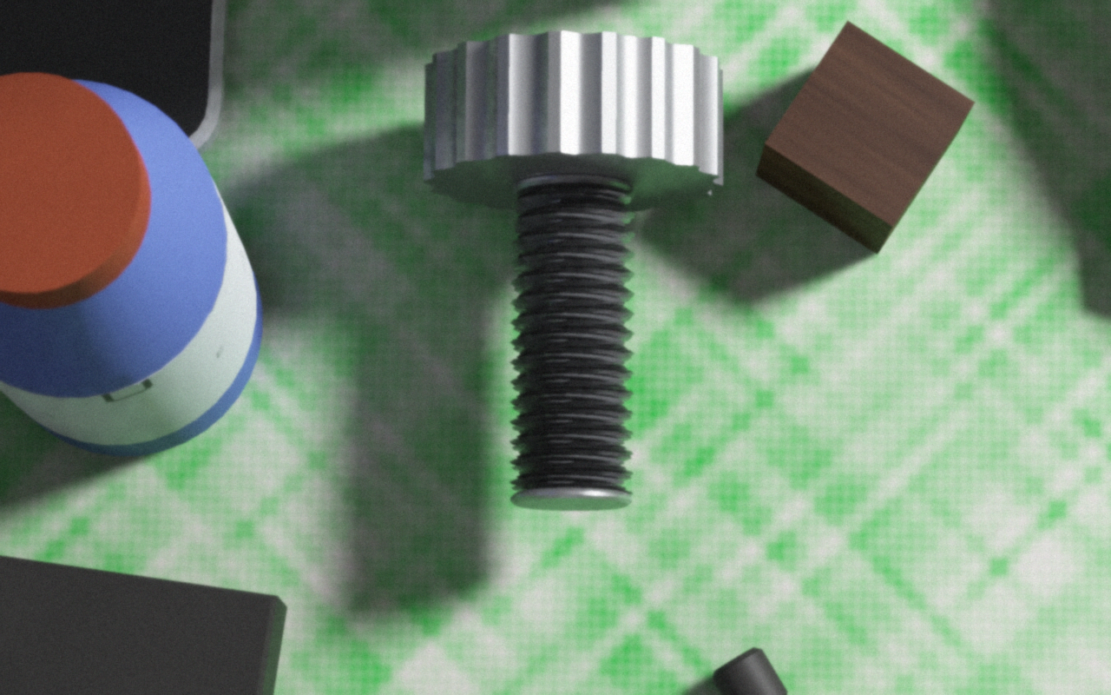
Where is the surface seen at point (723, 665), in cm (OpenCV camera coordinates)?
(2.7, 5.1, 54.6)

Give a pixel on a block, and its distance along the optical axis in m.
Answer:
[863,136], 0.543 m

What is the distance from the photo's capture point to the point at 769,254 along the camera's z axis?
565 millimetres

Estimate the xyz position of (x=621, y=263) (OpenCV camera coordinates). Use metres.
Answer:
(0.011, -0.013, 0.539)

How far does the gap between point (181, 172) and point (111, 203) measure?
29 millimetres

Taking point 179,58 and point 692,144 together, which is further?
point 179,58

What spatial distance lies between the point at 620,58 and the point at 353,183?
0.211 feet

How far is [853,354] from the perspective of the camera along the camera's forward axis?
1.845ft

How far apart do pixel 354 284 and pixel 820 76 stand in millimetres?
85

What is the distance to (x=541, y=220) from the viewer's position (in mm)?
536

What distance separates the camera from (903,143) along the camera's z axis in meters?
0.543

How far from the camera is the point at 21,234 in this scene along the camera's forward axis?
451mm

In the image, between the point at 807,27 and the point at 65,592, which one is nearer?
the point at 65,592

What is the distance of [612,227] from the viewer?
21.04 inches

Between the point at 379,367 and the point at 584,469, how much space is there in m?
0.050

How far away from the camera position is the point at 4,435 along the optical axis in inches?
22.02

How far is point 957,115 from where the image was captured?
0.544 meters
